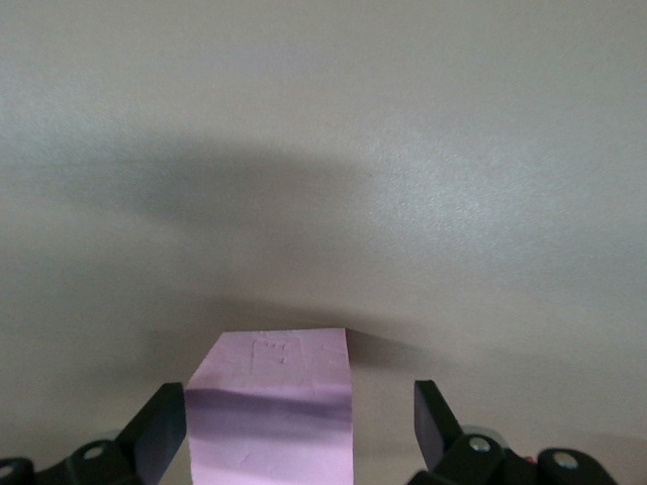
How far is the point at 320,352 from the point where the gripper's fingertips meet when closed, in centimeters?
1.7

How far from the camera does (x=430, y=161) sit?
0.19 m

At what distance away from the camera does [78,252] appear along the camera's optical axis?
7.73 inches

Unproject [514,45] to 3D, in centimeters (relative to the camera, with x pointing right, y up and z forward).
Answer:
(8.6, 9.1, 17.8)

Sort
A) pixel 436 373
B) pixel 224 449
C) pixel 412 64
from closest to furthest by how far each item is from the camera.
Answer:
pixel 224 449 → pixel 412 64 → pixel 436 373

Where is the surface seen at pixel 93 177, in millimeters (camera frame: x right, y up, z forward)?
(-114, 33, 191)

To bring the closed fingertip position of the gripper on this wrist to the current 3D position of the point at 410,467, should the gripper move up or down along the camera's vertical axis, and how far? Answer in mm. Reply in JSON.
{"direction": "down", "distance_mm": 61}

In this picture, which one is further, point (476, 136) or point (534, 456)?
point (534, 456)

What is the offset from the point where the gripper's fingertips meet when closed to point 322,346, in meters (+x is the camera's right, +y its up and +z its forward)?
(0.009, 0.013, 0.016)

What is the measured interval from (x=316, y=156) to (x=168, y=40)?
0.286 ft

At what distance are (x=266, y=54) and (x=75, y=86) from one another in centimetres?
9.3

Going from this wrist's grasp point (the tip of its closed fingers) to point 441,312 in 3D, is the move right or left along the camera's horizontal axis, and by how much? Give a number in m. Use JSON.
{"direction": "right", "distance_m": 0.069}

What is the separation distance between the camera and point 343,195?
0.19 metres

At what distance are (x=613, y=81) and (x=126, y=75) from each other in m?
0.23

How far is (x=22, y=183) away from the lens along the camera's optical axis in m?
0.19

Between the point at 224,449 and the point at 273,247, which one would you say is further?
the point at 273,247

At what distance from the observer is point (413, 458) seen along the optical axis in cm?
21.0

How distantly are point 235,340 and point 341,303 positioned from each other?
2.17 inches

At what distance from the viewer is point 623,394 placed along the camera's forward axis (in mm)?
202

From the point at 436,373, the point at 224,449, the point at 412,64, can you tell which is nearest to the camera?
the point at 224,449

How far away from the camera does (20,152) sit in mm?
190

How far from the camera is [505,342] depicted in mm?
199

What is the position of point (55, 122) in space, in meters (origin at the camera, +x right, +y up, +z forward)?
(-0.131, 0.059, 0.187)

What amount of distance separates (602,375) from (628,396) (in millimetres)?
19

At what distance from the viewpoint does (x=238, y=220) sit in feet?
0.63

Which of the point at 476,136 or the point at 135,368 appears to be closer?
the point at 476,136

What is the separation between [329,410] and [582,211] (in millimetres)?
153
